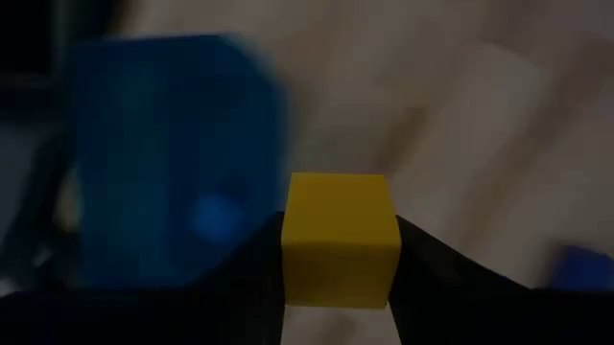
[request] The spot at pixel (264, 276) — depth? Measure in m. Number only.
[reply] 0.065
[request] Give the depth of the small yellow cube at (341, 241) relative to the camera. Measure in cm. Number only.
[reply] 8.0
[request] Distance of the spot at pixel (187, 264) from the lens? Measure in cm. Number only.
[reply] 24.2
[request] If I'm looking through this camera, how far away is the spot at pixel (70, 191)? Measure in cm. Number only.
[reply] 29.0
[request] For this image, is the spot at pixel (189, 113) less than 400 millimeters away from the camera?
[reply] Yes
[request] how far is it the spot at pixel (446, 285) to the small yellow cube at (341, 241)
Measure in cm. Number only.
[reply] 2.7
